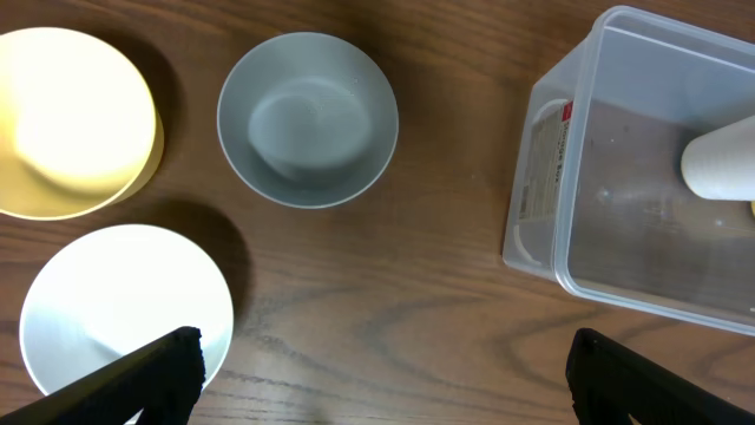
Operator: If the yellow bowl at x=79, y=119 gets towed away from the middle of the image, which side goes first, left or right?
Robot: Left.
Operator: If I add a logo on one half, which half makes it overlap the white bowl at x=130, y=285, left or right?
Robot: Left.
